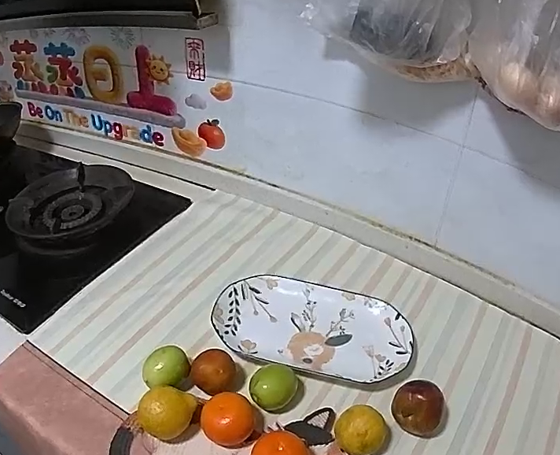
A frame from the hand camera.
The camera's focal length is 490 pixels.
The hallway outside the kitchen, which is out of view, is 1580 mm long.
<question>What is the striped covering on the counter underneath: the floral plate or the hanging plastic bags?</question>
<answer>The floral plate</answer>
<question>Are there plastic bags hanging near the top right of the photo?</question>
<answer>Yes, there are</answer>
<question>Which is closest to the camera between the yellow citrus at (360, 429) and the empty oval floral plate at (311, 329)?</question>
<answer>The yellow citrus.</answer>
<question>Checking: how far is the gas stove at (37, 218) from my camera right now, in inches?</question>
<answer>33.1 inches.</answer>
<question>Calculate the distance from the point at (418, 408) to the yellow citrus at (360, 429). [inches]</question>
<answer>3.0 inches.</answer>
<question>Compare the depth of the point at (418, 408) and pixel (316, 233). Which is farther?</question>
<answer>Pixel (316, 233).</answer>
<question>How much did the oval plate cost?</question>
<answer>Can't tell from the photo</answer>
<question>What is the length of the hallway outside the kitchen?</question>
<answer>1580 mm</answer>
